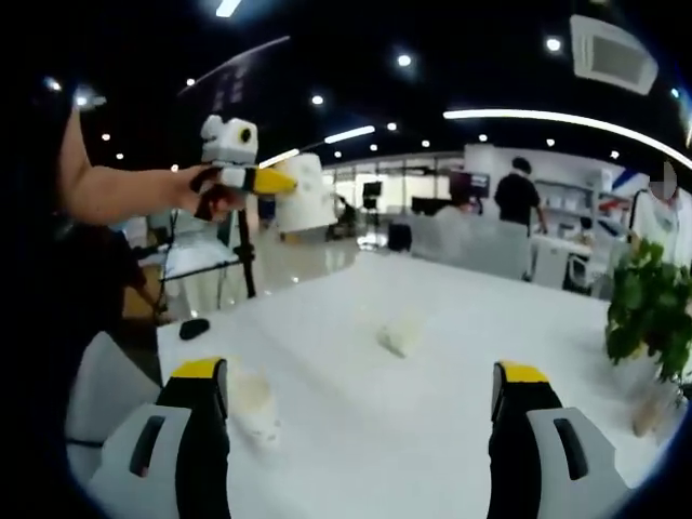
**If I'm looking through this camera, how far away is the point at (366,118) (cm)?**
378.3 cm or so.

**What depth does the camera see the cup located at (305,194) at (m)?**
Estimated at 0.230 m.

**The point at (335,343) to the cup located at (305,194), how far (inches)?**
About 14.6 in apart.

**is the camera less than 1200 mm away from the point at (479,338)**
yes

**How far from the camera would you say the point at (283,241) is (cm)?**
552.1 cm, roughly.

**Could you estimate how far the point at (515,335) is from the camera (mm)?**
That's 475 mm.

